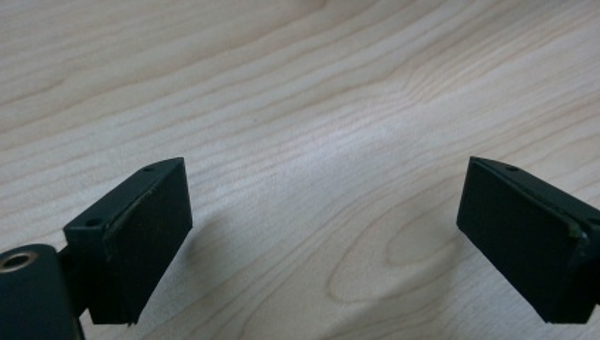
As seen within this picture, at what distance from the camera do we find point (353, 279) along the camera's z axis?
4.73 inches

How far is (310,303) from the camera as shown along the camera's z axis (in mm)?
116

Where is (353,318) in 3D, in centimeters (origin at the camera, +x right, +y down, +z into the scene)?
(2.0, 5.5, 11.4)

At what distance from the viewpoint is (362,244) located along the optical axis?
0.13m

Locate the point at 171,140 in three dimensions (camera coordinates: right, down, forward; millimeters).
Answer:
(-58, -13, 138)

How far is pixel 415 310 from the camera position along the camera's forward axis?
0.12m

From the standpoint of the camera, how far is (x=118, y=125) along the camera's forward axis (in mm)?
142

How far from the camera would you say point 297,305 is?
11.6 centimetres

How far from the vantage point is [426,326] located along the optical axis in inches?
4.48

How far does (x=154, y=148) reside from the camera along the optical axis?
13.5 cm

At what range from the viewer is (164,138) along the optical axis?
14.0 cm
